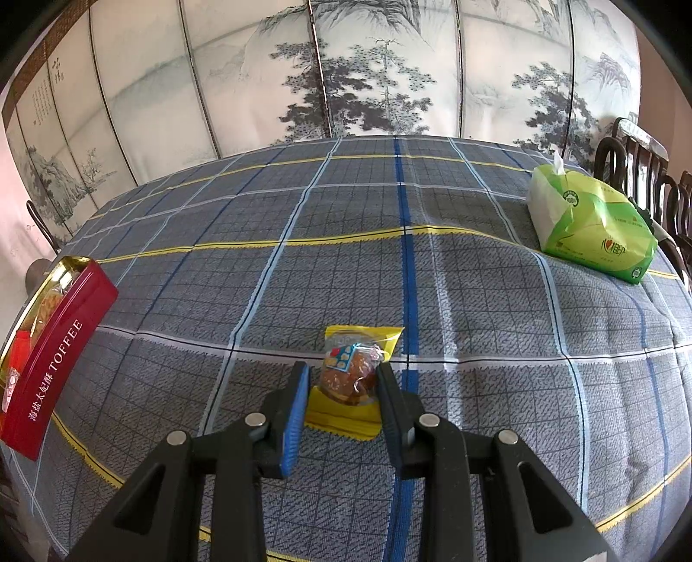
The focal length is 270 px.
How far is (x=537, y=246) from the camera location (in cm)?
18.6

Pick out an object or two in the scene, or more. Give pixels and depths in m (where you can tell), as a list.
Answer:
- yellow snack packet (359, 342): 0.126 m
- green tissue pack (593, 229)
- painted folding screen (346, 65)
- tin (56, 346)

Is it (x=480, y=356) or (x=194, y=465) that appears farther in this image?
(x=480, y=356)

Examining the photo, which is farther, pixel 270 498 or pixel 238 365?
pixel 238 365

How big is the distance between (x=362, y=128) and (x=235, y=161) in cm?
57.0

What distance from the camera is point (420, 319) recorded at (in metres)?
0.153

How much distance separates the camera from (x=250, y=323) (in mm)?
167

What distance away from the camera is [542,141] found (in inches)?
27.72

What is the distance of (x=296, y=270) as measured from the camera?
196mm

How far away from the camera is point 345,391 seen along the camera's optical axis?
11.0 cm

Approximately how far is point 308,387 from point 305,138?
3.211 feet

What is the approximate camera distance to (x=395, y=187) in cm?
27.1

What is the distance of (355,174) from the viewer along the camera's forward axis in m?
0.307

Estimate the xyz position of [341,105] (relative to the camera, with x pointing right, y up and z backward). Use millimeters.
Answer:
(1, 668, -741)

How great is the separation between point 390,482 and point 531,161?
52.2 cm

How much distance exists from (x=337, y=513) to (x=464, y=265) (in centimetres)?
17.0

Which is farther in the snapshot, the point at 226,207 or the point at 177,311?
the point at 226,207

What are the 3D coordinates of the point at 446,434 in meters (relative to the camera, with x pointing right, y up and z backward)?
(0.033, -0.043, -0.072)
